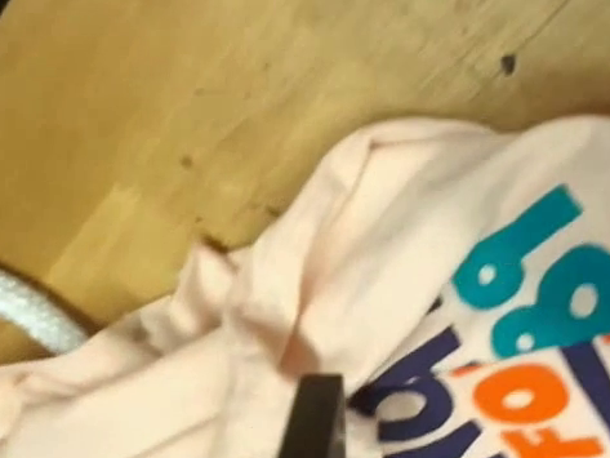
**Question:** Quick one: depth of the spot at pixel (497, 294) (centimetres)?
**Answer:** 30.7

**Question:** From the camera's viewpoint, is the spot at pixel (562, 268) closer in than the spot at pixel (56, 80)? True or false?
**Answer:** true

**Question:** How far into the scene is the spot at pixel (191, 324), counting from the camera (centimetres)?
**Answer:** 37.2

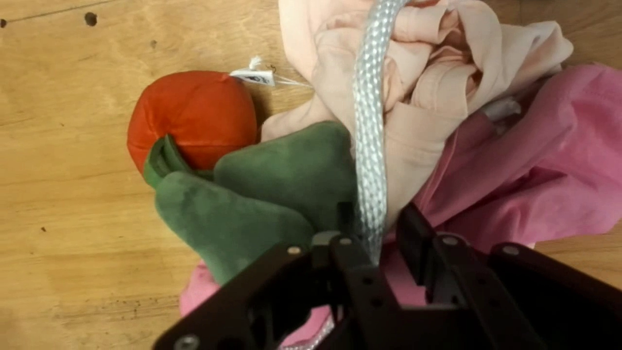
**Question:** Quick one: depth of the peach cloth at (439, 90) (centimetres)?
**Answer:** 16.8

**Question:** From the camera's viewpoint, is the spot at pixel (114, 85) closer in than the spot at pixel (491, 202)? True or false?
**Answer:** false

**Question:** How far into the scene is the spot at pixel (408, 15), counting from the camera (centimetres)?
**Answer:** 18.4

